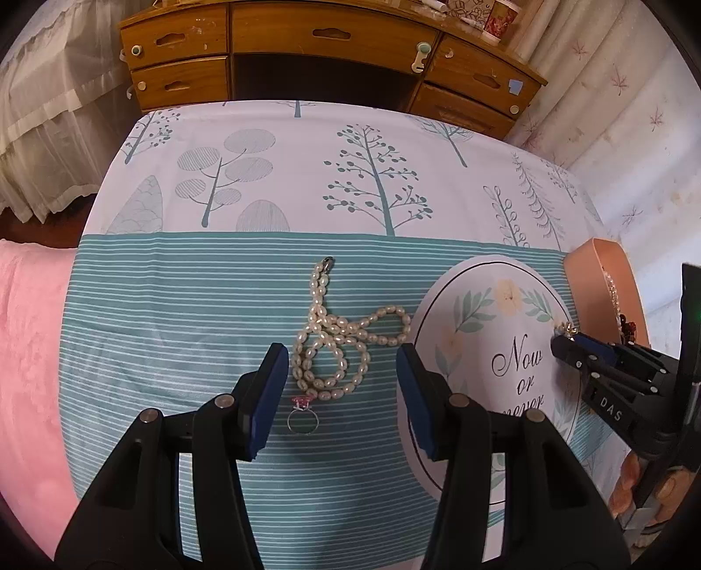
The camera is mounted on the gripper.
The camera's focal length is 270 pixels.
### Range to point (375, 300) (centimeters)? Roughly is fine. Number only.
16

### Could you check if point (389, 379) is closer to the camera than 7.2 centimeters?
No

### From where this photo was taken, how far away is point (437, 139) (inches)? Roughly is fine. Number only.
10

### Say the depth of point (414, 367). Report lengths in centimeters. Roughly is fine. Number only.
9

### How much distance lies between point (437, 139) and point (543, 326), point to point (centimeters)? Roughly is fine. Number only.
21

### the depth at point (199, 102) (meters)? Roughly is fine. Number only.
0.59

